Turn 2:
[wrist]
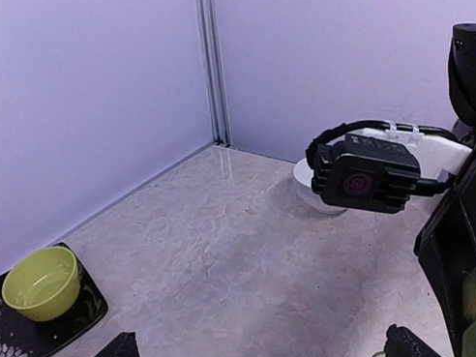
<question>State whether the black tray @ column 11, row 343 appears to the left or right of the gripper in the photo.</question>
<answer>left</answer>
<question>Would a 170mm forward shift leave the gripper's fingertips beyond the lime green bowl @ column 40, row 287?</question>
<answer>no</answer>
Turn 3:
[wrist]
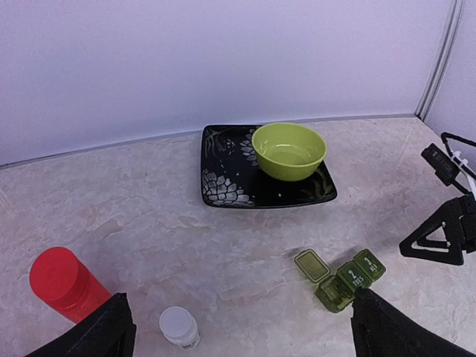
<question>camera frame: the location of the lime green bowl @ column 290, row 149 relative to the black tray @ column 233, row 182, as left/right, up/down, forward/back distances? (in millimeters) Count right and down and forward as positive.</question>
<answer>[93, -54, 39]</answer>
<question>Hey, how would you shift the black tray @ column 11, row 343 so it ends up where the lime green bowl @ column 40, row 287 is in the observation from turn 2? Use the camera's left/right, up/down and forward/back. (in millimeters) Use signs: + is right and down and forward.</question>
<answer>[13, -59, 71]</answer>
